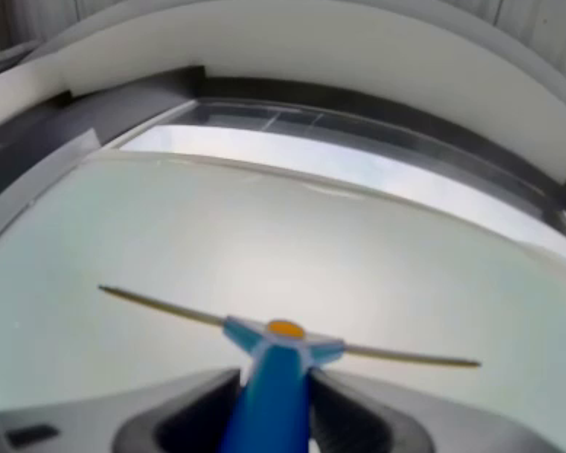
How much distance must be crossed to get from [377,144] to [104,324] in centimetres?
83.6

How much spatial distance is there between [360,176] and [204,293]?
40.7cm

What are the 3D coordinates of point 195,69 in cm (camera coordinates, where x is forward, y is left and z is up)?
(71.0, 31.0, 59.2)

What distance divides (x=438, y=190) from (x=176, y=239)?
0.615 m

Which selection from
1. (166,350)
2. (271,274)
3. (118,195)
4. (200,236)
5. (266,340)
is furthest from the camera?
(118,195)

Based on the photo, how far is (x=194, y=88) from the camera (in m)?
0.738

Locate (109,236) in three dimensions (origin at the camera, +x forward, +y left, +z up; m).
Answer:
(0.232, 0.218, -0.006)

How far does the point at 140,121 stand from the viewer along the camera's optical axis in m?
0.538

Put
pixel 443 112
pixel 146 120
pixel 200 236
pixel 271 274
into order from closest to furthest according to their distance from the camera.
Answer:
pixel 271 274
pixel 200 236
pixel 146 120
pixel 443 112

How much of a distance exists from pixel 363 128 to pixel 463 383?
76.5cm

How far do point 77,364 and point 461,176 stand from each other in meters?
1.072

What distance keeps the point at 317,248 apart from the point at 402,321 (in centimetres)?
11.6

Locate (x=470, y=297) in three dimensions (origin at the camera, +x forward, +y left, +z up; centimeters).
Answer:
(20.7, -22.5, -7.6)

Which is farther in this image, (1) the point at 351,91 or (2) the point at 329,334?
(1) the point at 351,91

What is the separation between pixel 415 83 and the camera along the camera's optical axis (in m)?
0.652

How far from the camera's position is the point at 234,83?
0.766 metres

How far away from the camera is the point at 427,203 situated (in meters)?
0.335

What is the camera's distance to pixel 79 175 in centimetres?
34.8

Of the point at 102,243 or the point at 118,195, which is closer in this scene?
the point at 102,243

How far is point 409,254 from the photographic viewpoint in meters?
0.248

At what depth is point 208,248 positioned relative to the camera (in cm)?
22.9

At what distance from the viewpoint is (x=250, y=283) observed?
0.201 m

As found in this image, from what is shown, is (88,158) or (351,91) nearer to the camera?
(88,158)
